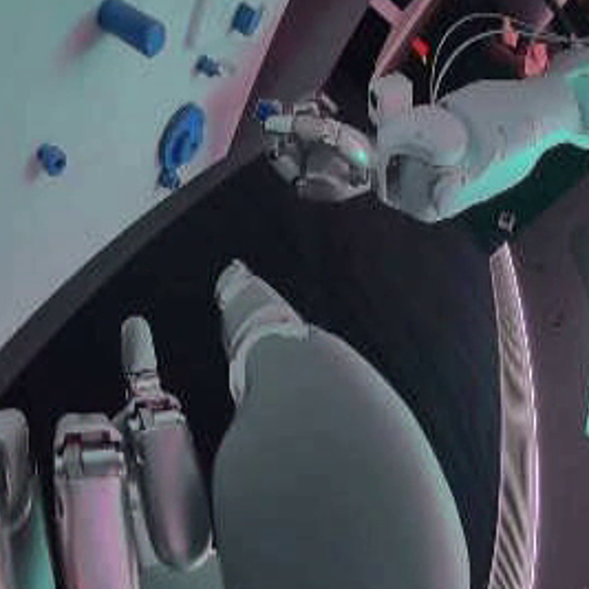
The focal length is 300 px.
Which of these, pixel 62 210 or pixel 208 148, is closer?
pixel 62 210

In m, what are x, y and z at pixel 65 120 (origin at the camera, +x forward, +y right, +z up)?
(0.136, -0.127, 0.094)

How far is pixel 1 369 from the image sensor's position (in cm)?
18.6

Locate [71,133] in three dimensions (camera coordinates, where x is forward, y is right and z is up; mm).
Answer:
(147, -132, 92)

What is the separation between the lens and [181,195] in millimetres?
396

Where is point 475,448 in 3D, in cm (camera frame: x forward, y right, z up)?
(123.8, 90.1, -52.2)

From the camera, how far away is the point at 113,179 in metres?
0.228

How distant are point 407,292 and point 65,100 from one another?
145.6 cm

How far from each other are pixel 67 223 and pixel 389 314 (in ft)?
4.044

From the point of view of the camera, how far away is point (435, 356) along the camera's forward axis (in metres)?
1.336

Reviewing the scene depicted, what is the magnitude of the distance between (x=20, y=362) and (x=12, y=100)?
23.8 centimetres

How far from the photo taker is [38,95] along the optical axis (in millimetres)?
108

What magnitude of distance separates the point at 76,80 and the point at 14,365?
0.778 ft

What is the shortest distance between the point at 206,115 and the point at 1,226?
0.251 metres

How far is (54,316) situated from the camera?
242mm

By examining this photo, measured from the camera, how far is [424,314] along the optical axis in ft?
4.687

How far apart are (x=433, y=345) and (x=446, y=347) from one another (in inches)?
4.68

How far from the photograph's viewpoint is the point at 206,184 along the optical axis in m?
0.460

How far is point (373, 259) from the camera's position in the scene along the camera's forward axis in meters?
1.391
